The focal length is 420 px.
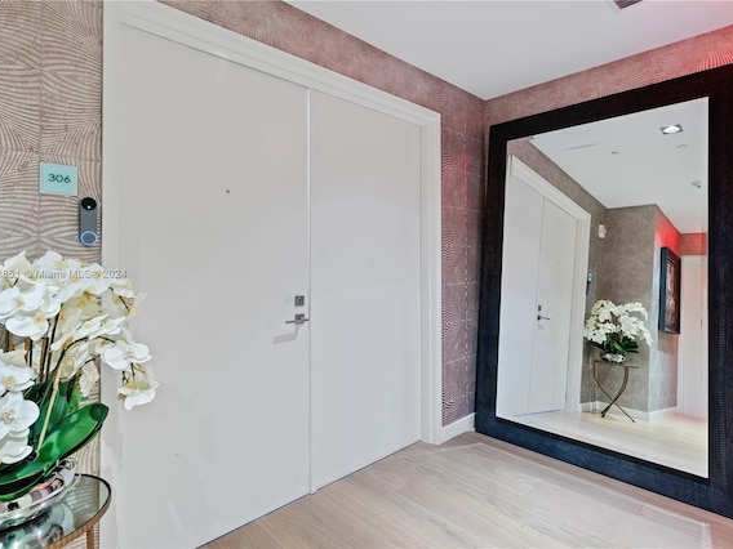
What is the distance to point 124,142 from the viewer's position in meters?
1.61

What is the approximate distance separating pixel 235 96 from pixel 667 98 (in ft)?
7.63

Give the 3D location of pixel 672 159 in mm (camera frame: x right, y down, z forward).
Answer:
(1715, -646, 2310)

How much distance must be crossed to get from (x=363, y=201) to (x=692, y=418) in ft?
7.08

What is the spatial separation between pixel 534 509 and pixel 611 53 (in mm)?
2634

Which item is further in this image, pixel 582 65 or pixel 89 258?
pixel 582 65

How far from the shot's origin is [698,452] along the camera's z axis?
7.06 ft

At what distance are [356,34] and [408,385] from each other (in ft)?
7.09

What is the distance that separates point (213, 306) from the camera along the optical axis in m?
1.87

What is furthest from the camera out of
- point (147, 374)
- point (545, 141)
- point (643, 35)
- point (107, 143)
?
point (545, 141)

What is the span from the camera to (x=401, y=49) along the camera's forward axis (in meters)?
2.48

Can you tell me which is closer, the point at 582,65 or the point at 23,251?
the point at 23,251

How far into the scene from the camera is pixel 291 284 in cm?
214

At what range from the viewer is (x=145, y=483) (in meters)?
1.69

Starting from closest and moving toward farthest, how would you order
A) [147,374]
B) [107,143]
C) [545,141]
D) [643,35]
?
[147,374] < [107,143] < [643,35] < [545,141]

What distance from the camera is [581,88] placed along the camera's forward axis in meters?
2.74

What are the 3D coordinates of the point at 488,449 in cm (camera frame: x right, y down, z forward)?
(81, 116, 277)

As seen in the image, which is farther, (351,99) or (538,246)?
(538,246)

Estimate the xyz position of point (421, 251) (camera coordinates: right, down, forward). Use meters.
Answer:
(0.38, -0.15, 2.85)

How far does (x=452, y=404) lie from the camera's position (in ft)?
9.72

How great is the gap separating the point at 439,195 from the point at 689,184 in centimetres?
139

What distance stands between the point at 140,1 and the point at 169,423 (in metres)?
1.66

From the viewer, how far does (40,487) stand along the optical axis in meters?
1.13
